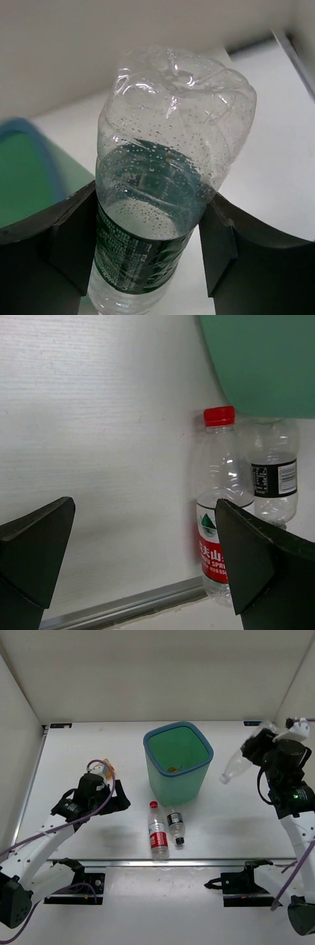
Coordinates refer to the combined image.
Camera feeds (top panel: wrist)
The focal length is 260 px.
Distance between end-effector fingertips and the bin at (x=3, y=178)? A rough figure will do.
Around 0.31 m.

